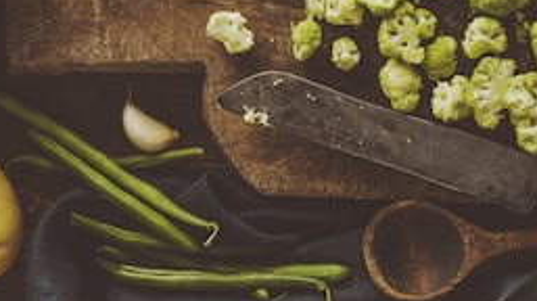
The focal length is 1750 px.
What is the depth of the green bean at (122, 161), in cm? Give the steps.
Edge pixels: (6, 163), (204, 155)
Actual size ≈ 10.2 cm
Size in pixels = √((204 − 6)² + (163 − 155)²) = 198 px
Depth = focal length × actual size / size in pixels = 1750 × 10.2 / 198 = 90.2 cm
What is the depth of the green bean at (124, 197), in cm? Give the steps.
Edge pixels: (29, 134), (198, 250)
Actual size ≈ 10.5 cm
Size in pixels = √((198 − 29)² + (250 − 134)²) = 205 px
Depth = focal length × actual size / size in pixels = 1750 × 10.5 / 205 = 89.6 cm
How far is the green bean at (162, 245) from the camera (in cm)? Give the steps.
Edge pixels: (69, 218), (276, 257)
Actual size ≈ 10.8 cm
Size in pixels = √((276 − 69)² + (257 − 218)²) = 211 px
Depth = focal length × actual size / size in pixels = 1750 × 10.8 / 211 = 89.6 cm
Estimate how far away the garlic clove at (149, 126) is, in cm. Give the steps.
Edge pixels: (122, 106), (175, 143)
Actual size ≈ 3.3 cm
Size in pixels = √((175 − 122)² + (143 − 106)²) = 65 px
Depth = focal length × actual size / size in pixels = 1750 × 3.3 / 65 = 88.8 cm
